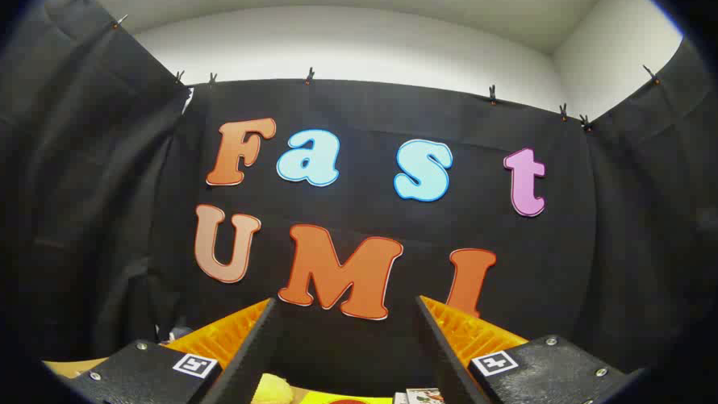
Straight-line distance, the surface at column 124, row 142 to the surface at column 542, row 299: 71.3 inches.
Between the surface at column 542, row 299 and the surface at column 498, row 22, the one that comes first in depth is the surface at column 542, row 299.
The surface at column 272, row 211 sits 35.3 inches from the camera.
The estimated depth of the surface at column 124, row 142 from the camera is 30.6 inches.
